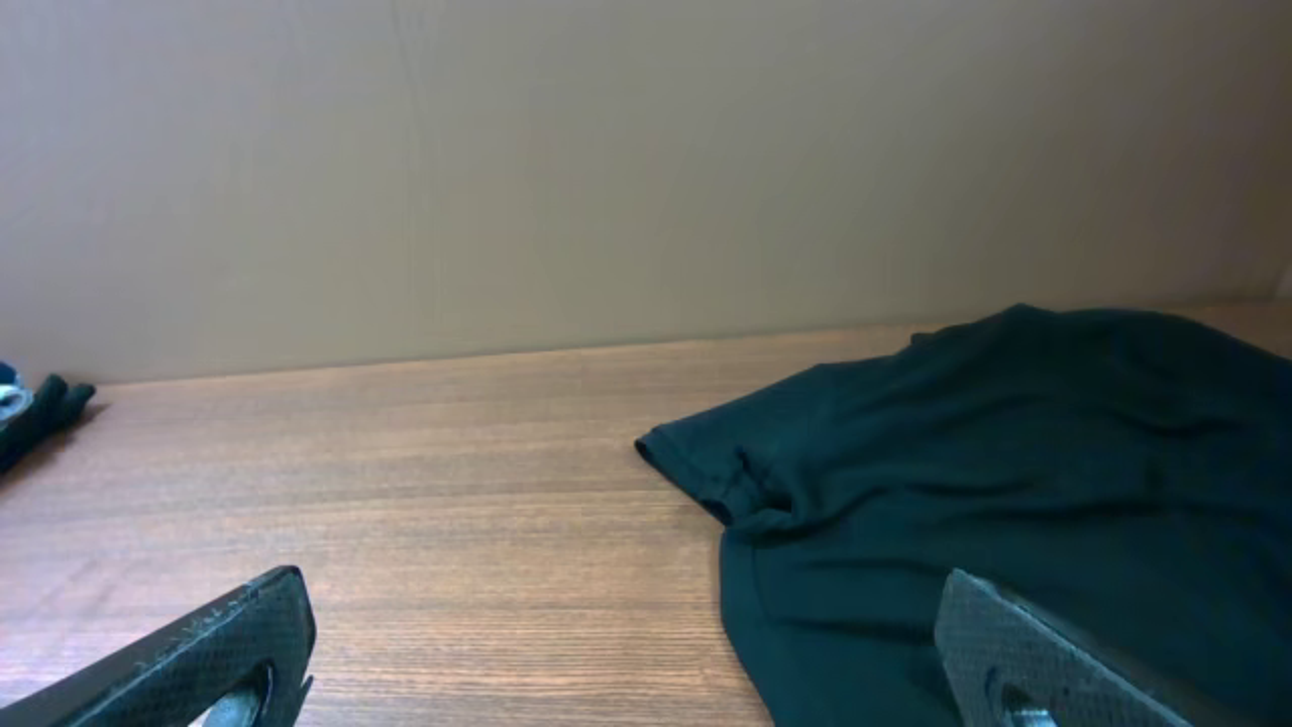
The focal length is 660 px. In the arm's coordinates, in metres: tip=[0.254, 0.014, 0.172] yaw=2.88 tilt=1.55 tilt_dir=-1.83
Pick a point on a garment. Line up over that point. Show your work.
Garment: pixel (1052, 453)
Spot straight below the gripper: below the picture
Gap right in the picture ≈ 0.235 m
Gap up in the picture ≈ 0.268 m
Picture right, in the arm's axes = (cos(yaw), sin(yaw)) = (cos(2.88), sin(2.88)) = (-0.966, 0.259)
Picture up, in the arm's axes = (-sin(yaw), cos(yaw)) = (-0.259, -0.966)
Move = gap right * picture right + gap up * picture up = 0.235 * (-0.966, 0.259) + 0.268 * (-0.259, -0.966) = (-0.296, -0.198) m
New position = tip + move = (0.254, 0.014) + (-0.296, -0.198) = (-0.042, -0.184) m
Distance to move = sqrt((-0.296)^2 + (-0.198)^2) = 0.356 m
Already lined up (within 0.02 m)? 0.356 >= 0.02, so no
